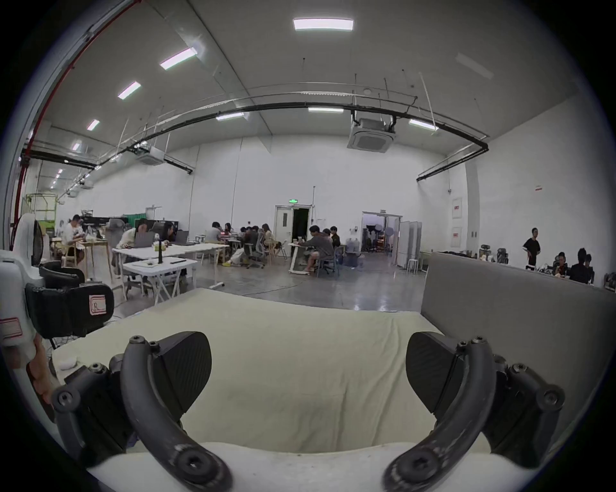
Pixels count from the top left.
Q1. Is the surface at x=363, y=383 nearer to the camera than the surface at x=281, y=149, or the other way round? Reply in plain English.
A1. I'd say the surface at x=363, y=383.

Q2. I'm trying to tell which is farther from the camera, the surface at x=434, y=316 or the surface at x=189, y=162. Reply in plain English.
A2. The surface at x=189, y=162 sits farther back.

Q3. If you stretched a string from the surface at x=434, y=316 straight to the surface at x=260, y=148, how long would it be (centimeters)? Reply in plain English.
A3. ~830 cm

Q4. Farther one, the surface at x=247, y=268 or the surface at x=260, y=148? Reply in plain English.
A4. the surface at x=260, y=148

Q5. Can you tell how far the surface at x=287, y=129 is from the camera (centimeters)? Reply in plain English.
A5. I'd estimate 653 cm.

Q6. need distance the surface at x=189, y=162 to the surface at x=247, y=268
(in centimeters) Reply in plain English.
A6. It comes to 713 cm.

